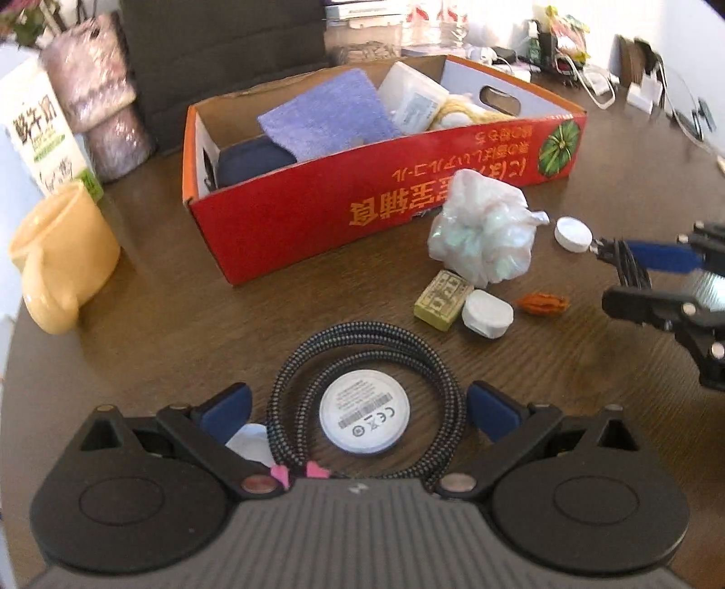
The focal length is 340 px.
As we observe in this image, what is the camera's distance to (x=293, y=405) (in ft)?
0.505

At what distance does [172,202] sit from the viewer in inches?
11.55

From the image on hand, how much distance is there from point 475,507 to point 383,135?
0.826 ft

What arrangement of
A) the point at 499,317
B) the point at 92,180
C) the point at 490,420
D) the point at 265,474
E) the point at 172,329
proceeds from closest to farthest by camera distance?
1. the point at 265,474
2. the point at 490,420
3. the point at 499,317
4. the point at 172,329
5. the point at 92,180

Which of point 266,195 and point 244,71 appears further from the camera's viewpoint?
point 244,71

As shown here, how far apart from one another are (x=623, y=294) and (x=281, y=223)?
0.190 metres

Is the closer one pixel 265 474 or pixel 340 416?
pixel 265 474

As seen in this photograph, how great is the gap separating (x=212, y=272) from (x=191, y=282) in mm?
17

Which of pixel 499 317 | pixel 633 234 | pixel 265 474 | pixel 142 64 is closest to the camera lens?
pixel 265 474

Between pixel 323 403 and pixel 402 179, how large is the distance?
0.460ft

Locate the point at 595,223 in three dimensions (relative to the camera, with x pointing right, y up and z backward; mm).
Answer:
(198, 66, -229)

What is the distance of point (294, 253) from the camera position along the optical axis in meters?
0.212

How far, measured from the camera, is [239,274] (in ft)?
0.672

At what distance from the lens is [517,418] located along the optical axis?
0.095 m

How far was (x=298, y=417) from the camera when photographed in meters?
0.145

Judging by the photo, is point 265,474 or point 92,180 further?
point 92,180

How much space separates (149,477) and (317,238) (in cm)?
17.6

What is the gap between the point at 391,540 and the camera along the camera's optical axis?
0.145 ft

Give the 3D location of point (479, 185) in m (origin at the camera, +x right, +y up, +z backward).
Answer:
(0.062, 0.061, -0.161)

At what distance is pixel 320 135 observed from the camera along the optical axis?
0.244 meters

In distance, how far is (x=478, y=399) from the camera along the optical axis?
12.6cm

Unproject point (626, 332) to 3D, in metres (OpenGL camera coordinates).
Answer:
(0.170, -0.020, -0.166)

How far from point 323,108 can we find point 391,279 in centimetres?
15.6
